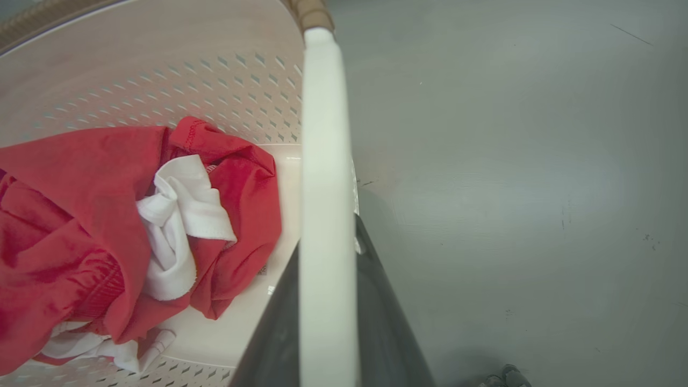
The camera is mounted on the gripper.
(1) From the camera, how far is point <447, 112>?
1) 29 centimeters
2) 62 centimeters
Solution: 1
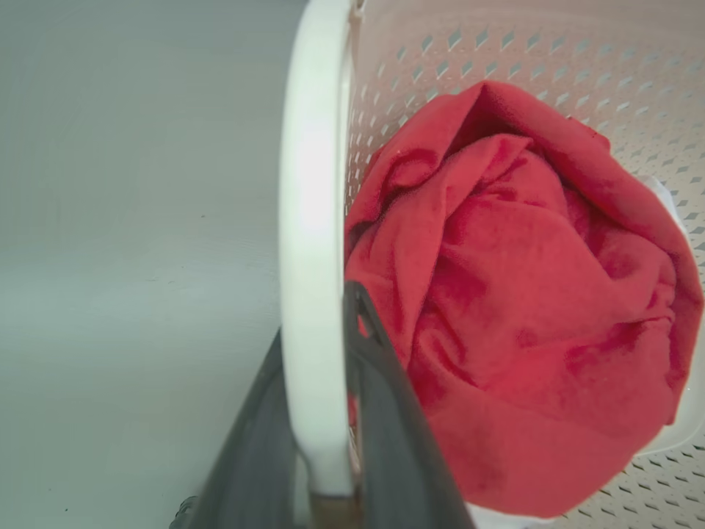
(2) From the camera, how far is point <218, 120>?
1) 62 centimeters
2) 100 centimeters
3) 161 centimeters
4) 38 centimeters
Solution: 4
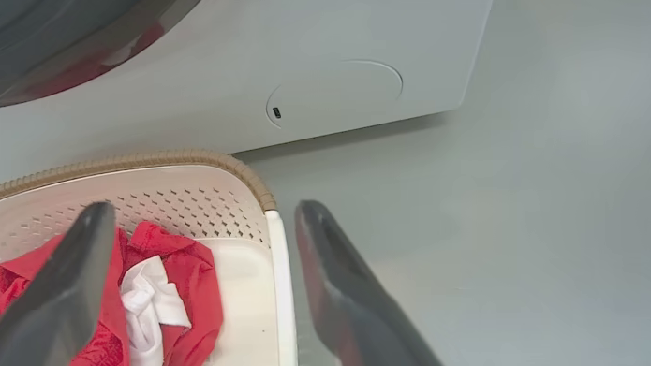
(3) From the camera, how far is the basket seen at <109, 165>?
1) 32 centimeters
2) 67 centimeters
Solution: 1
